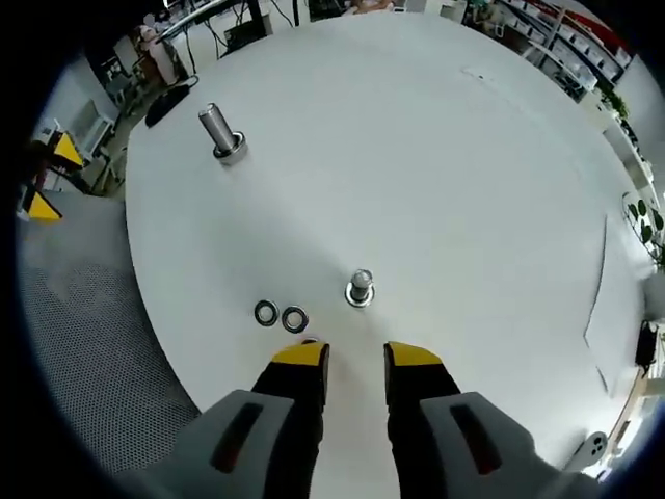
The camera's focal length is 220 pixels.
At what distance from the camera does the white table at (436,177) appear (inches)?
I'd estimate 7.0 in.
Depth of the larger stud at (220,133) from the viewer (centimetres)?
The depth is 15.4 cm.
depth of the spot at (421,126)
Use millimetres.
It's roughly 199 mm from the lens.
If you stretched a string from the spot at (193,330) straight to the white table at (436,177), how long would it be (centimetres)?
About 25.0 cm apart.
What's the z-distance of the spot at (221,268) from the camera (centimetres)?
Depth: 15.8 cm.
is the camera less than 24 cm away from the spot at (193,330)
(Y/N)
Y
